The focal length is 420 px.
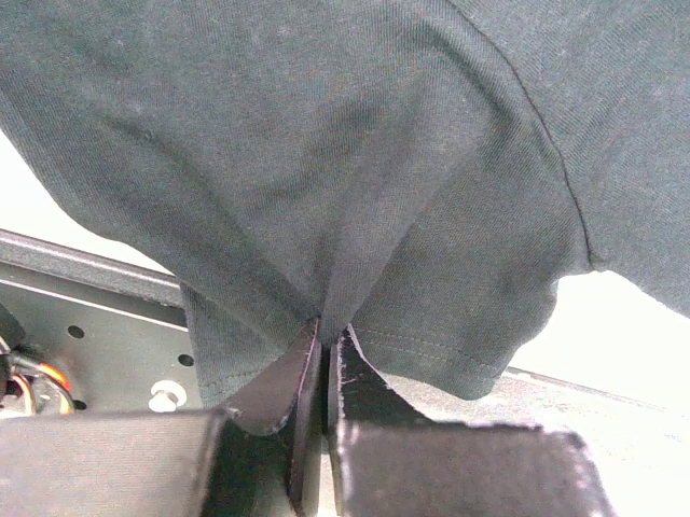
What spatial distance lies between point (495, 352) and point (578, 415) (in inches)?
2.06

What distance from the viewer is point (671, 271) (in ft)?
0.441

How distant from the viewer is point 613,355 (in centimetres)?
15.6

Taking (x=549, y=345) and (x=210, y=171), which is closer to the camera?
(x=210, y=171)

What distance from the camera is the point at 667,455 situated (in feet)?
0.584

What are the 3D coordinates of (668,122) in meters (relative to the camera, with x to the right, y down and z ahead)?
(0.088, -0.039, 0.116)

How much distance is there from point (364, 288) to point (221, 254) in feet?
0.165

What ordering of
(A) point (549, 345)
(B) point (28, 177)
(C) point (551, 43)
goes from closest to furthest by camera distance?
(C) point (551, 43) < (B) point (28, 177) < (A) point (549, 345)

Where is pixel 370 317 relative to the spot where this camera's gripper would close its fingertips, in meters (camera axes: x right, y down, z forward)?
(0.015, -0.004, 0.005)

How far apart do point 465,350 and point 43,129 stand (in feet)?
0.511

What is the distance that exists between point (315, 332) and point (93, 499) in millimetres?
99

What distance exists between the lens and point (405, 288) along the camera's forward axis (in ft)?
0.485

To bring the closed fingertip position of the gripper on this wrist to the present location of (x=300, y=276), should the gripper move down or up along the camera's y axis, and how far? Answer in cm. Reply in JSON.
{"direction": "up", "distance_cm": 1.9}

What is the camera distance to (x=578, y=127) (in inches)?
4.71

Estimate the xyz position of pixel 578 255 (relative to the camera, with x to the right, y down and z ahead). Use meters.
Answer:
(0.073, -0.002, 0.134)

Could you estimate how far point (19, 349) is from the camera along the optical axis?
6.22 inches

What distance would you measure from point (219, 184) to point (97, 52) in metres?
0.048

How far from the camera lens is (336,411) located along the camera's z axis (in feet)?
0.243

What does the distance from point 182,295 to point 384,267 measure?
0.073 metres

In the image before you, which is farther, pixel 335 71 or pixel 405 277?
pixel 405 277

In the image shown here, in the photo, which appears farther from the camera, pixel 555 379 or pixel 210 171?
pixel 555 379

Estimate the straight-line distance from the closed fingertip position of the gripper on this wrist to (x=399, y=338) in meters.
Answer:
0.027

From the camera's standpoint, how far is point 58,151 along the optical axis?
126mm

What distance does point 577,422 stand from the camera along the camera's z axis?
0.565 feet

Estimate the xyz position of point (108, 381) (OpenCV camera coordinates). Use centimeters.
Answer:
(-9.8, 4.8, 16.7)

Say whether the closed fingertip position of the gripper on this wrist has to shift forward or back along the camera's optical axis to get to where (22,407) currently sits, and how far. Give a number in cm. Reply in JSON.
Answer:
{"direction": "forward", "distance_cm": 2.6}

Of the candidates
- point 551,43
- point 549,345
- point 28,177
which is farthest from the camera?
point 549,345
